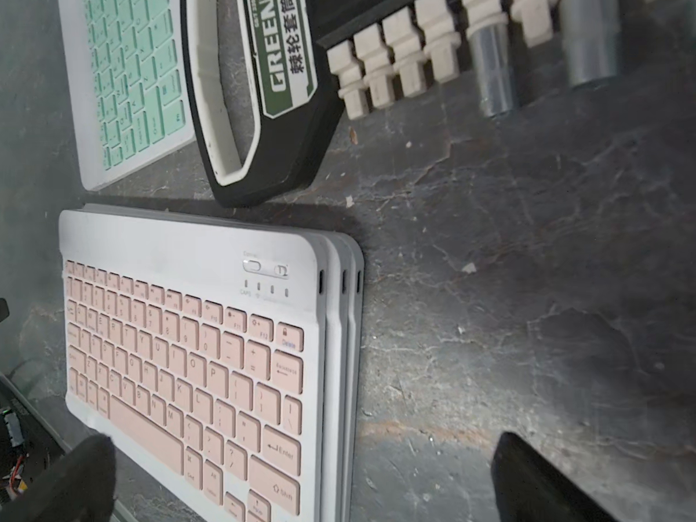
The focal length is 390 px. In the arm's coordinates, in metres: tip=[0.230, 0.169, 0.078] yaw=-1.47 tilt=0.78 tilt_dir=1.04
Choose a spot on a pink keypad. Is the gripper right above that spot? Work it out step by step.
Pink keypad: at (189, 390)
Going straight down, the gripper lands at: (419, 380)
Error right in the image ≈ -0.118 m
Error up in the image ≈ -0.027 m
Image right, in the arm's axes = (cos(yaw), sin(yaw)) = (cos(-1.47), sin(-1.47)) = (0.101, -0.995)
Image up, in the arm's axes = (-sin(yaw), cos(yaw)) = (0.995, 0.101)
Move = error right × image right + error up × image up = -0.118 × (0.101, -0.995) + (-0.027) × (0.995, 0.101) = (-0.039, 0.115) m
Target = tip + move = (0.230, 0.169) + (-0.039, 0.115) = (0.191, 0.284) m
Distance to move = √((-0.039)² + 0.115²) = 0.121 m
Lined up (within 0.02 m)? 0.121 ≥ 0.02, so no
